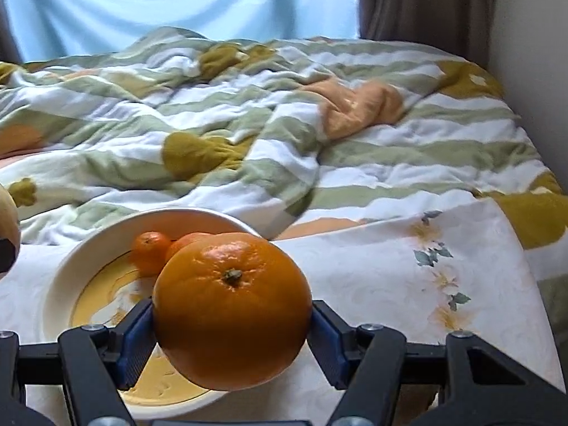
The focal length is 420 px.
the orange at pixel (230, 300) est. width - 4.8 centimetres.
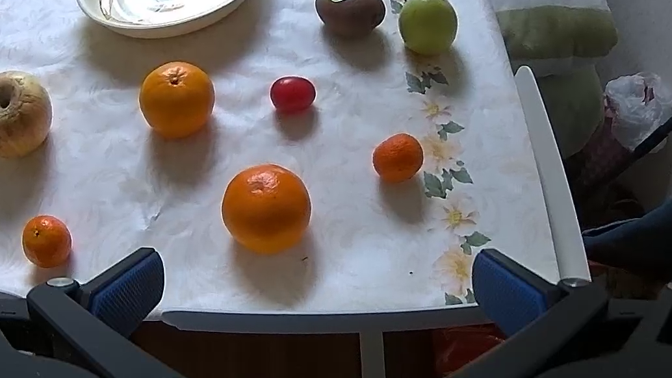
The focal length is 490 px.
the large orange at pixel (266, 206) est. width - 5.5 centimetres.
